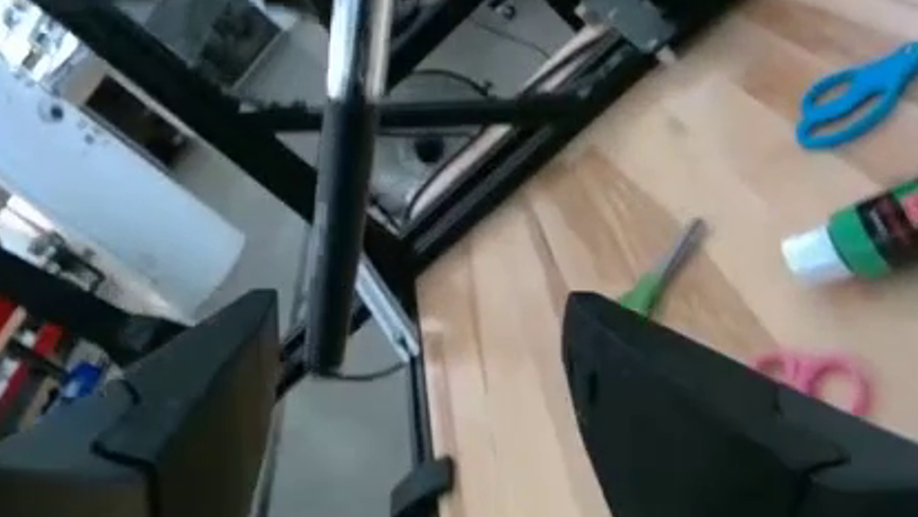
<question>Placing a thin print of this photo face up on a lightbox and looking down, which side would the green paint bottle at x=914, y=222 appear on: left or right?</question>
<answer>right</answer>
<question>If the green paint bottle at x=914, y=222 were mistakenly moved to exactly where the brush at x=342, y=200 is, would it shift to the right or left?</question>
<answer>left</answer>
